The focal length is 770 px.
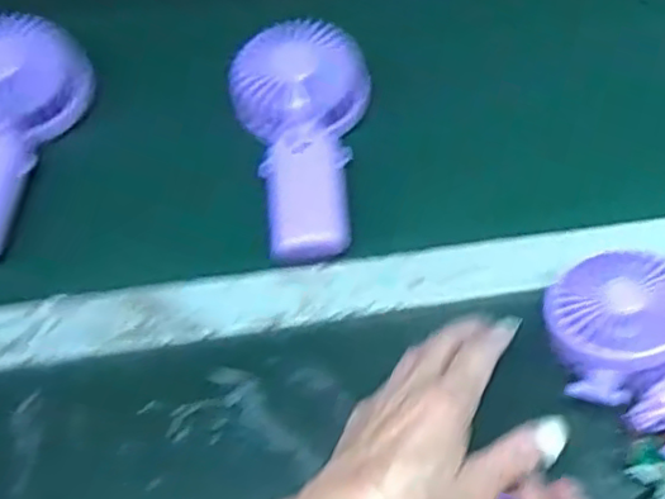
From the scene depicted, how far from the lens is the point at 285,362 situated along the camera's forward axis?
0.497 metres

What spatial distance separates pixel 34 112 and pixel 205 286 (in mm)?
190

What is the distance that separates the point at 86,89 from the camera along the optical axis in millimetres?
658

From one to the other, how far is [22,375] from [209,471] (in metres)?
0.132

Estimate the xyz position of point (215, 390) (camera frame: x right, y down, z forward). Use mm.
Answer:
(-64, 87, 501)

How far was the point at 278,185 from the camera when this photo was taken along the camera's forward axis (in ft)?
1.834

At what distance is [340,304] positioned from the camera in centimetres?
51.1

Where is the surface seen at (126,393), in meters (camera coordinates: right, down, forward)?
(-0.115, 0.088, 0.509)

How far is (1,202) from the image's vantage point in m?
0.609

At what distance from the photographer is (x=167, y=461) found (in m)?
0.484

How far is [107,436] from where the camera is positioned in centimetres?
49.8

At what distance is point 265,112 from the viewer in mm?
589

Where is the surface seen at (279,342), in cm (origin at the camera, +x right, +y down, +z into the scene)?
(-2.8, 5.9, 50.4)

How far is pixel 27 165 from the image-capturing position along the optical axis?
624 millimetres
